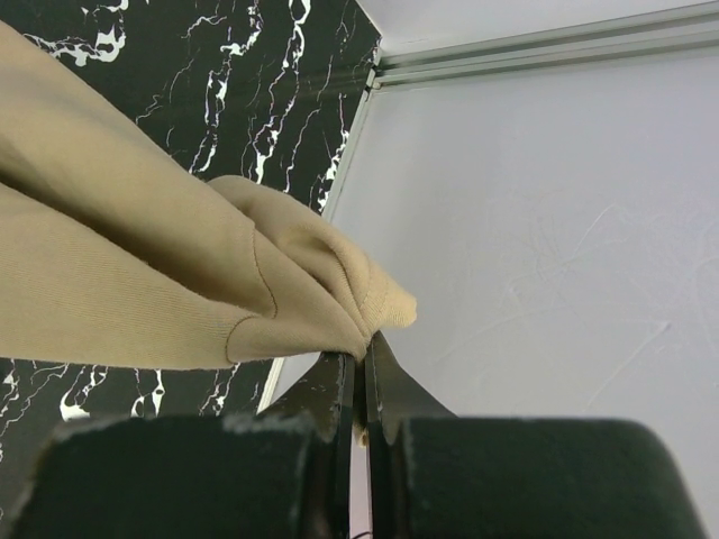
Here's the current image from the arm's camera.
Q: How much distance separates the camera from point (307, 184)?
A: 472 mm
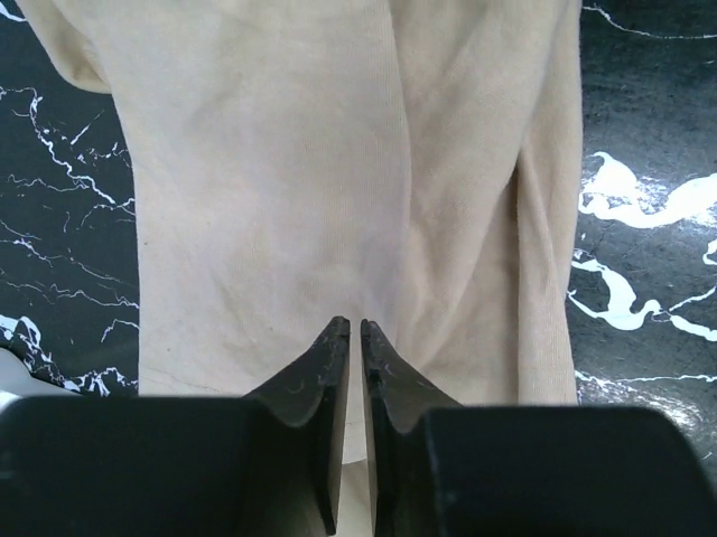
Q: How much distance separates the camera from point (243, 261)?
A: 201 mm
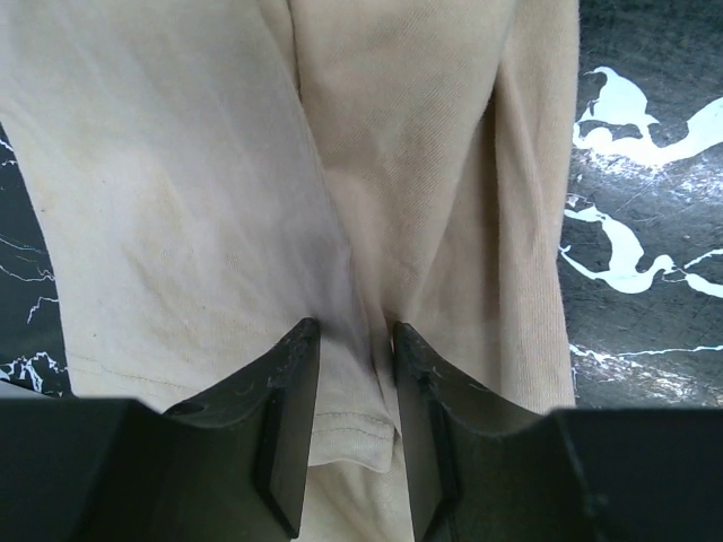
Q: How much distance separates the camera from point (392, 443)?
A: 168 mm
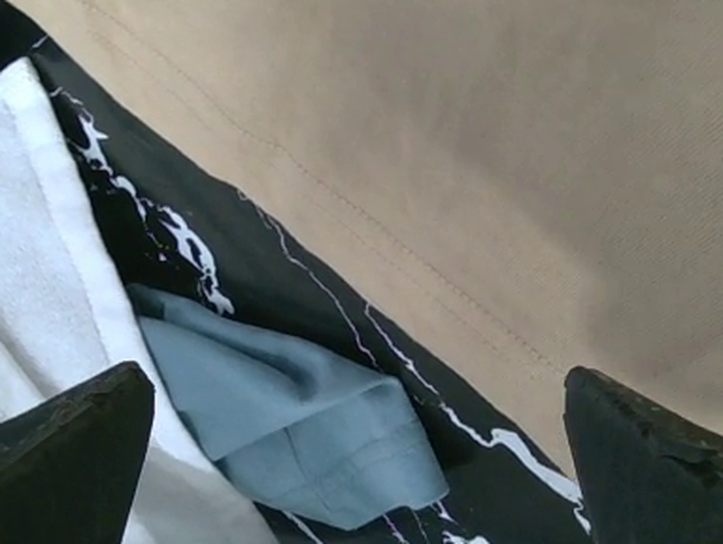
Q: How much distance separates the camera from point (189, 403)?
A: 260 mm
